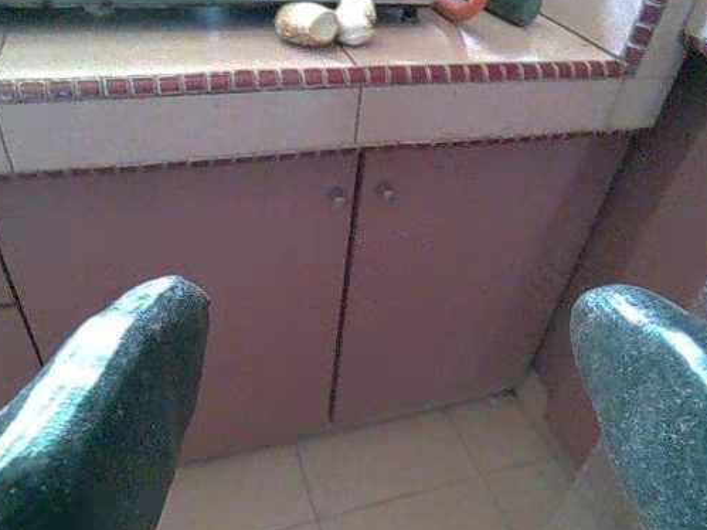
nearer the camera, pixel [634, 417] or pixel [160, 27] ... pixel [634, 417]
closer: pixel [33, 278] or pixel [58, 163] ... pixel [58, 163]
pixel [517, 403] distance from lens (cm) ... 104.7
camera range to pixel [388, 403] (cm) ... 94.5
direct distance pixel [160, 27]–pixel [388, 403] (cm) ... 65.6
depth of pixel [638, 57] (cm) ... 60.2
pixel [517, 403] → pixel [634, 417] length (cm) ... 102.7
